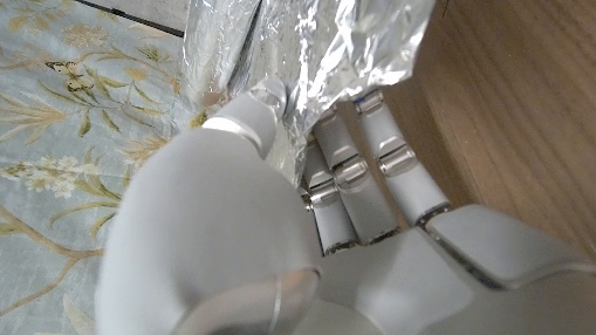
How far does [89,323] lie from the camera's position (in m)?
0.329

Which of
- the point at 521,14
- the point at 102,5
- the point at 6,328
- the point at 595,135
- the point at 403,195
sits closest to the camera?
the point at 403,195

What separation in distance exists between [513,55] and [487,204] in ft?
0.300

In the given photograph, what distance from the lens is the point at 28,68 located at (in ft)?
1.669

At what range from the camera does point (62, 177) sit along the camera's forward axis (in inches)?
16.35

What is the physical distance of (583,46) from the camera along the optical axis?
0.139m

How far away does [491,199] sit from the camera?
16.4 centimetres

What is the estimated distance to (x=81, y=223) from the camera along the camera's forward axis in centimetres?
38.9

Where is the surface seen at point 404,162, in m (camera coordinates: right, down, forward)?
(0.042, -0.002, 0.101)

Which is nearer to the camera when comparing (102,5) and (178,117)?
(178,117)

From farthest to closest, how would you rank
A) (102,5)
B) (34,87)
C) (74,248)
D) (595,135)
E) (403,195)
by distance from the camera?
(102,5) > (34,87) > (74,248) > (595,135) > (403,195)

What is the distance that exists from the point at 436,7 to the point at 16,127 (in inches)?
23.39

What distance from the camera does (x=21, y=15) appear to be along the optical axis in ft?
1.856

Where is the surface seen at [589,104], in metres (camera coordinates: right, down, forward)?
(0.153, -0.030, 0.132)

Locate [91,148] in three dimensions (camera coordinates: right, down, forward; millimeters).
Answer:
(-348, -29, 465)

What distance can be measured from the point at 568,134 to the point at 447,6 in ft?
0.453

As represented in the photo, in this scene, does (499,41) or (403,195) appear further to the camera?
(499,41)

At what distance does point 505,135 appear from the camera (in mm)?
164

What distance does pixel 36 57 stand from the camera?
1.735 ft

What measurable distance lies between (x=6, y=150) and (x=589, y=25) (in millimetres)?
639

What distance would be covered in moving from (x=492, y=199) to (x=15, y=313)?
485 mm

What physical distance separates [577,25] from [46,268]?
0.547m

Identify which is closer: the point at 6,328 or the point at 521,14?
the point at 521,14
